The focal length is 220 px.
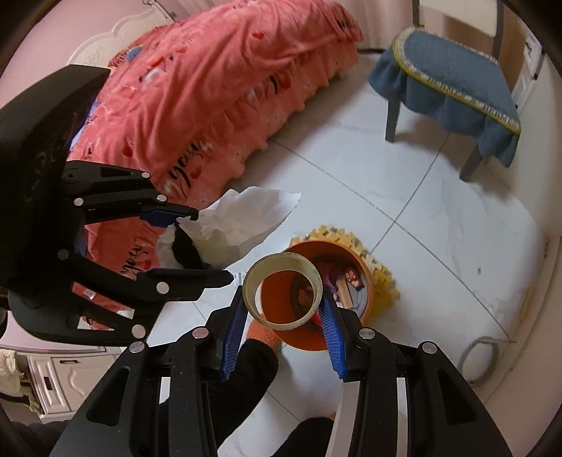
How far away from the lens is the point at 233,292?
0.77 m

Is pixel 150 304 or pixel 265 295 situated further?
pixel 265 295

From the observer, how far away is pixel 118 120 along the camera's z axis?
45.2 cm

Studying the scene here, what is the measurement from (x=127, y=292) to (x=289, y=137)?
901 millimetres

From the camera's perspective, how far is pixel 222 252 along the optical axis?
11.5 centimetres

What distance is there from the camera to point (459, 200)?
1.873 feet

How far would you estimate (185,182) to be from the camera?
654 mm

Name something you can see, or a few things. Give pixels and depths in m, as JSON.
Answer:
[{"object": "yellow foam mat", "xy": [383, 278], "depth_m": 0.580}, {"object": "empty tape roll core", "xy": [283, 292], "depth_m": 0.519}]

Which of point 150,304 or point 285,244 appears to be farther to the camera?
point 285,244

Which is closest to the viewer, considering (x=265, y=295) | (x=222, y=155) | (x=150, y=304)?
(x=150, y=304)

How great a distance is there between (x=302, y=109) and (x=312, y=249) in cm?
65.2

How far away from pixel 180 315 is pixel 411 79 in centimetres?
116.9

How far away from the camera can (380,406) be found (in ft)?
0.13

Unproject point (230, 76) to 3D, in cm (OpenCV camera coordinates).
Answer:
(-13.8, -45.6, 46.9)

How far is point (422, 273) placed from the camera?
0.57 meters

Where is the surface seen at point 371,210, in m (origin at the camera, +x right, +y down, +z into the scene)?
(0.305, -0.098, 0.676)

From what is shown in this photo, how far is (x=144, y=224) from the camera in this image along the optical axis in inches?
24.37

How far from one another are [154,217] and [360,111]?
3.098 ft
